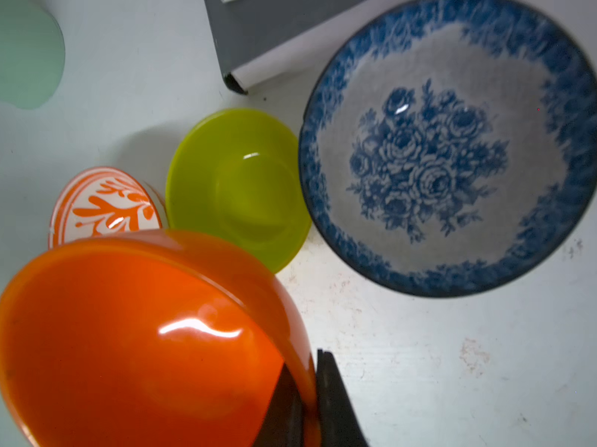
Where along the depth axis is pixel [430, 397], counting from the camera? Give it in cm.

Maybe 19.2 centimeters.

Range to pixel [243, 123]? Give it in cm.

The depth is 18.0 centimeters.

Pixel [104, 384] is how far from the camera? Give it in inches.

Its depth is about 4.3 inches.

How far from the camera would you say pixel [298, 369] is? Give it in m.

Estimated at 0.070 meters.

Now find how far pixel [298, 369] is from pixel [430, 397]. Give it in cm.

Close to 18.1 centimeters.

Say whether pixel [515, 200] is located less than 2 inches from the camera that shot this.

no

